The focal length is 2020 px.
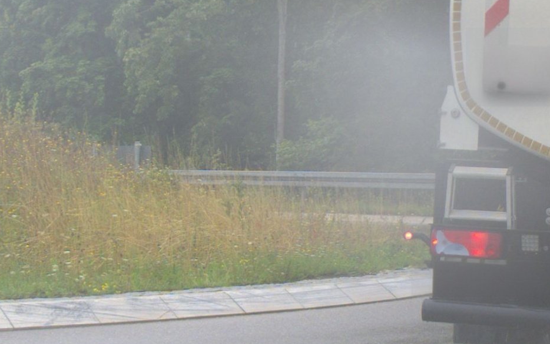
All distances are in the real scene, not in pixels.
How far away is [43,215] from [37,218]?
0.38 ft

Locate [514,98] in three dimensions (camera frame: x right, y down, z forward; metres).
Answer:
(1.31, -0.40, 11.16)

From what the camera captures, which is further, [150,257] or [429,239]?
[150,257]

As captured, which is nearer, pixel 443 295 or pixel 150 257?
pixel 443 295

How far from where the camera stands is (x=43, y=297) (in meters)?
15.5

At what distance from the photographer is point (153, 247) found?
1764 cm

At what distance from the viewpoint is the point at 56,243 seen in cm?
1571

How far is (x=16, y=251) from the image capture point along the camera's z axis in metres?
15.6

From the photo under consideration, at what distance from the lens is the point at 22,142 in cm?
1560

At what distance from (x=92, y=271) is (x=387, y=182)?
201 inches

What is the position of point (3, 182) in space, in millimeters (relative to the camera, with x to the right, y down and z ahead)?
(-2111, 85, 15651)

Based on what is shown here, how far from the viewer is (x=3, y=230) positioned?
15.6 meters

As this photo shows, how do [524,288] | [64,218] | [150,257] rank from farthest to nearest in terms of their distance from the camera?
[150,257] > [64,218] > [524,288]

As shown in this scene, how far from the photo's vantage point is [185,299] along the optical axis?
15346 millimetres

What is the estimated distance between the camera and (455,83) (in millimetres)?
11153

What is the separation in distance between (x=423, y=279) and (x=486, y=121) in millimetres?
942

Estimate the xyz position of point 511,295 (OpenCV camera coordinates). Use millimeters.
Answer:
(1276, 663, 10968)

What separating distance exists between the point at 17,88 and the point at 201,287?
2.30 m

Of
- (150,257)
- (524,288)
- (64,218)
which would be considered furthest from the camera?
(150,257)

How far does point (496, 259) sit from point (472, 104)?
923mm

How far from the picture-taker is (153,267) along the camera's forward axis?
17.7 meters

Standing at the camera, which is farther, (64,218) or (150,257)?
(150,257)

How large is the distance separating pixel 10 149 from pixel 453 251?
217 inches
